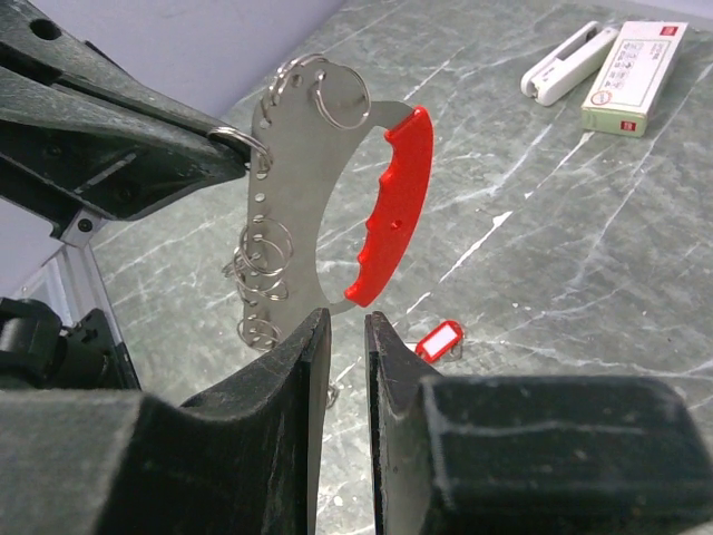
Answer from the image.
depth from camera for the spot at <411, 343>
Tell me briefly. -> 40.8 cm, roughly.
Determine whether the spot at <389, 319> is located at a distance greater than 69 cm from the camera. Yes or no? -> No
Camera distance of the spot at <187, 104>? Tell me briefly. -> Estimated at 70.7 cm.
